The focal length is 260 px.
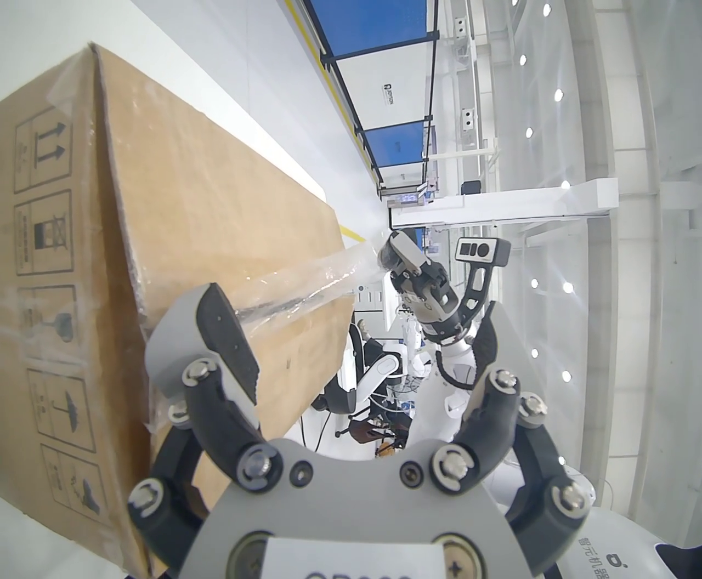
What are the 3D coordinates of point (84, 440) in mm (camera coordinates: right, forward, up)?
(-117, 102, -64)

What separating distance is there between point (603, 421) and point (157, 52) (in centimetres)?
647.7

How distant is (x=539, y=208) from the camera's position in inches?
256.34

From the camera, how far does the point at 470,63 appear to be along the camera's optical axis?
17.362 feet

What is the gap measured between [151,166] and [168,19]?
1446 mm

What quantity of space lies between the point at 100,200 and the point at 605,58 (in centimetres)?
752.5

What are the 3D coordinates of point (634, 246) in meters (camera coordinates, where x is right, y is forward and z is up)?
(4.928, 4.299, 0.777)

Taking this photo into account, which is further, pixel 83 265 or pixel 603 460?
pixel 603 460

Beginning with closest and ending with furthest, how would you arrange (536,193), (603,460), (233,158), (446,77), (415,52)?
(233,158)
(415,52)
(603,460)
(446,77)
(536,193)

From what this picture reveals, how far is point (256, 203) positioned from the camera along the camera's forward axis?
0.195 meters

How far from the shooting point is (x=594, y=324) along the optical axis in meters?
4.804

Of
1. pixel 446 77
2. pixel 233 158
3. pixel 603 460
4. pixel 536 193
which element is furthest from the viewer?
pixel 536 193

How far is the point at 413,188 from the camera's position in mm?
6192

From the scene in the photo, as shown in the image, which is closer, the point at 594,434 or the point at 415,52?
the point at 415,52

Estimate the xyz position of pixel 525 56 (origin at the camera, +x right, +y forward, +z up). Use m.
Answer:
(3.932, 5.639, 5.483)

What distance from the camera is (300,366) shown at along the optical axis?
25.6cm

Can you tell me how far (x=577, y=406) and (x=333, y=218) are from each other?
636.4 centimetres

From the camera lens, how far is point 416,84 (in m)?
2.953

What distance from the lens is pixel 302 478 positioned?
6.2 cm

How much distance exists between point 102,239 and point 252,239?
0.302 feet

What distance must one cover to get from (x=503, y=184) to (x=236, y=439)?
26.289 feet

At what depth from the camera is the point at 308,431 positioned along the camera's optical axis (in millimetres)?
2099

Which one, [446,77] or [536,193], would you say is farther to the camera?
[536,193]
